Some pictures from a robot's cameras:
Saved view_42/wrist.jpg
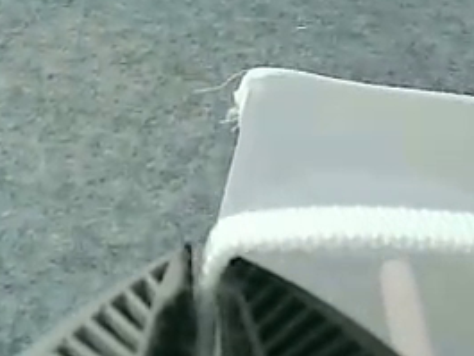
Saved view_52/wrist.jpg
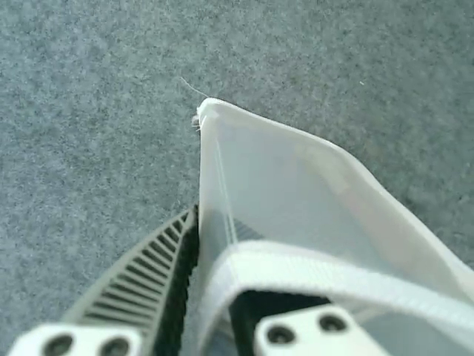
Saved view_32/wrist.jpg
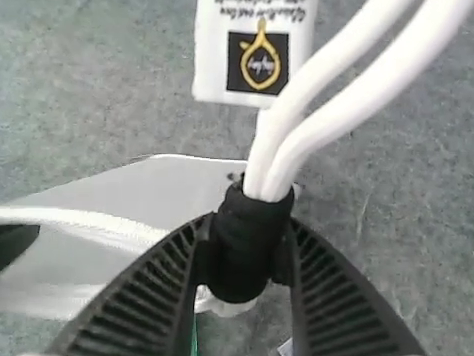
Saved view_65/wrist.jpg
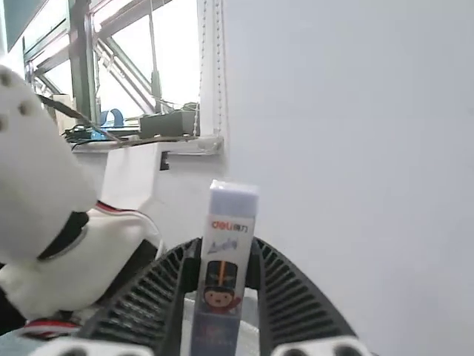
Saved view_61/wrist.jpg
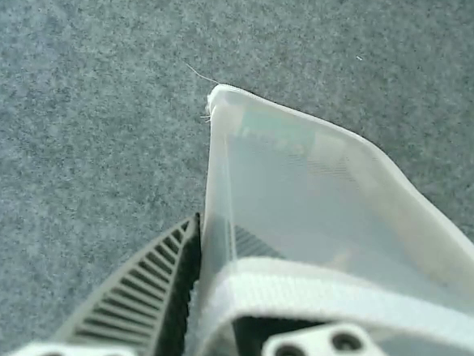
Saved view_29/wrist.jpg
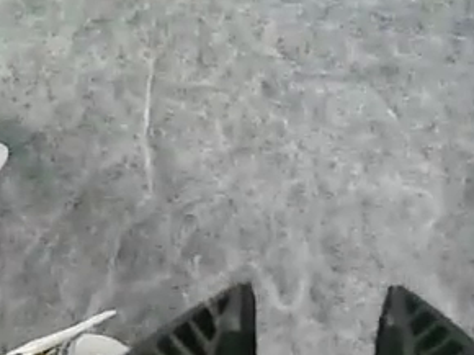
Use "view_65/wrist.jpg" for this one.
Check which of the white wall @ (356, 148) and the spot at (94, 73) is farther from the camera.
The spot at (94, 73) sits farther back.

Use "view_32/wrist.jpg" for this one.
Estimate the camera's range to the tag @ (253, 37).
Approximately 10.3 cm.

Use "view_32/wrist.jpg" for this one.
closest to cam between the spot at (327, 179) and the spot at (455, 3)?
The nearer one is the spot at (455, 3).

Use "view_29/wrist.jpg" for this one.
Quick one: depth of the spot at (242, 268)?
I'd estimate 23.0 cm.

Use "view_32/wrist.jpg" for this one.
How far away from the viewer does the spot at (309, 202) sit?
36.3 cm.

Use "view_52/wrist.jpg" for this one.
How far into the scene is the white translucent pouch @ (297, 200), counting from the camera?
It's about 26.7 cm away.

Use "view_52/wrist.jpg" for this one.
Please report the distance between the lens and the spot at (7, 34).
Estimated at 25.8 cm.

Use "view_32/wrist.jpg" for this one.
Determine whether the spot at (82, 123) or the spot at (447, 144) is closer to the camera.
That's the spot at (447, 144).

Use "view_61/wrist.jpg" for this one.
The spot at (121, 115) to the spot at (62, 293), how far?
roughly 12.9 cm

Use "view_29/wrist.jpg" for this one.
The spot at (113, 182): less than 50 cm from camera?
yep

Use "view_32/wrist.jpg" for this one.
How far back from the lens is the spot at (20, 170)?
Approximately 46.1 cm.

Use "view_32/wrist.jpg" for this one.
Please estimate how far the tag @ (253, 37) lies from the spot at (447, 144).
About 30.3 cm.

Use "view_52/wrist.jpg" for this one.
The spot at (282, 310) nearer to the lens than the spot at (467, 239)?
yep

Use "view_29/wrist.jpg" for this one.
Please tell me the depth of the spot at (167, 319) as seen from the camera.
Approximately 23.4 cm.

